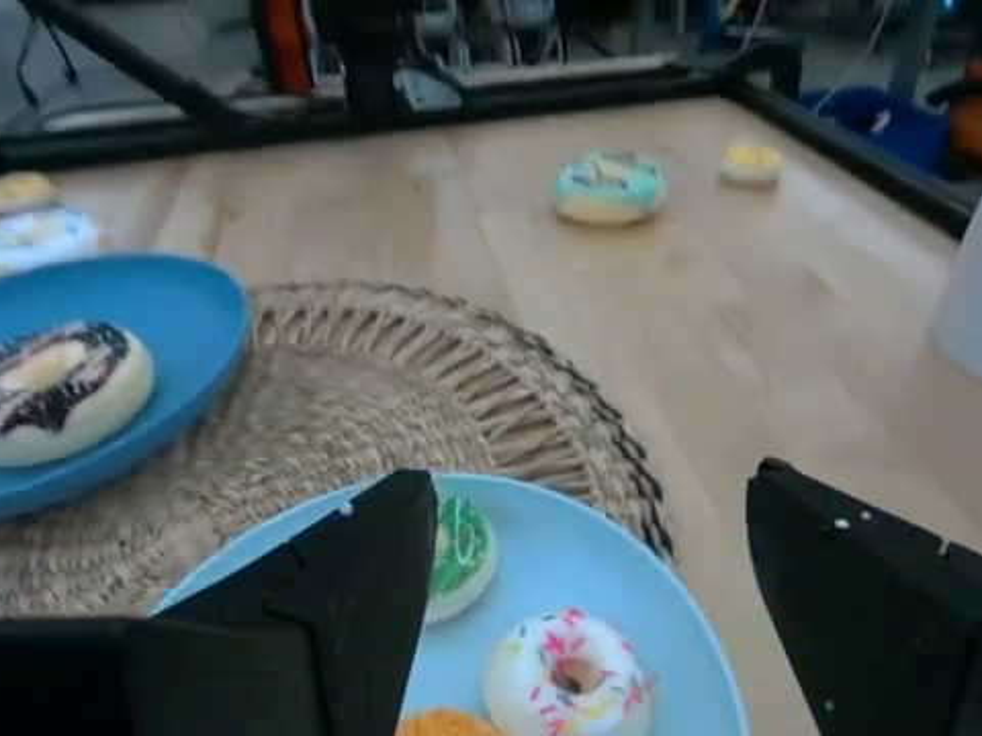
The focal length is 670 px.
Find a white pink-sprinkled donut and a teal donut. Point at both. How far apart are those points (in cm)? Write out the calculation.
White pink-sprinkled donut: at (567, 683), depth ≈ 18.6 cm
Teal donut: at (608, 193), depth ≈ 45.6 cm
Difference in the image plane ≈ 21.6 cm
Depth difference = 45.6 - 18.6 = 27.0 cm
Distance = sqrt(difference in the image plane^2 + depth difference^2) = sqrt(21.6^2 + 27.0^2) = 34.6 cm
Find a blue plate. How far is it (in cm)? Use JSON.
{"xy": [162, 295], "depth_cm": 36.9}
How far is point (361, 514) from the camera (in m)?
0.082
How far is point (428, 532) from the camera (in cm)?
9.4
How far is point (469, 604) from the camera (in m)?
0.222
